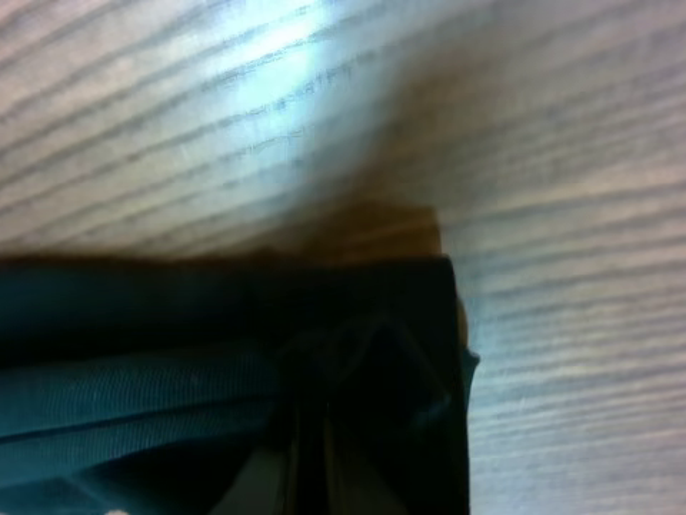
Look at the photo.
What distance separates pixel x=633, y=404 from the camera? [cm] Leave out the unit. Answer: 17.2
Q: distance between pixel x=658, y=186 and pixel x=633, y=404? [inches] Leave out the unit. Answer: 3.2
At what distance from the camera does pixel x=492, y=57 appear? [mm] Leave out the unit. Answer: 126
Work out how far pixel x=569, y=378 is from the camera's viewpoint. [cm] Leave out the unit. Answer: 16.9
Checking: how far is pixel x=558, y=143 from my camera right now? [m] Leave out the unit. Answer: 0.135
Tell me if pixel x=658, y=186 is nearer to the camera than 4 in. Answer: No.
